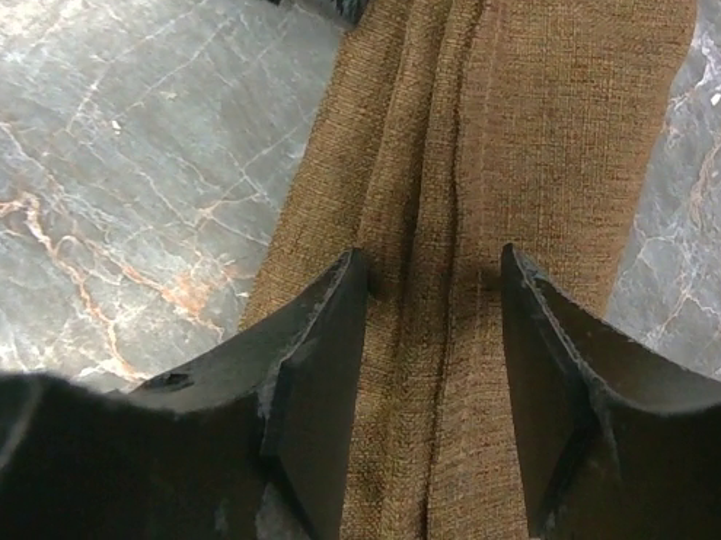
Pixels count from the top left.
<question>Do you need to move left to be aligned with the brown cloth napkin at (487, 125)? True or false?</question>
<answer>False.</answer>
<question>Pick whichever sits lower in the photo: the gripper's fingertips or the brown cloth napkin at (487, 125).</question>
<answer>The gripper's fingertips.</answer>
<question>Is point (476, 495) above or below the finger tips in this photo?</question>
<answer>Below.</answer>
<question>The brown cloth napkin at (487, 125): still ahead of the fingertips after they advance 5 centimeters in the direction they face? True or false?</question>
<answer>False.</answer>
